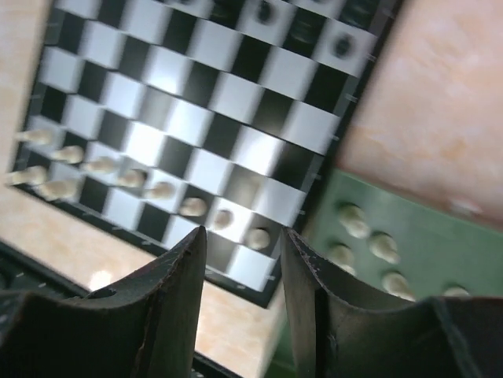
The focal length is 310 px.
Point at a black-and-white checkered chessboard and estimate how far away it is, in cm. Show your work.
Location: (214, 98)
Opposite edges: (46, 34), (332, 154)
Span in pixels = sqrt((332 - 46)**2 + (154 - 34)**2) = 310 px
True span ~ 26.9 cm
Depth = focal length * true span / span in pixels = 310 * 26.9 / 310 = 26.9 cm
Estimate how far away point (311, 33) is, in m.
0.231
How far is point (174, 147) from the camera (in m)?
0.262
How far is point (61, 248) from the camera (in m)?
0.319
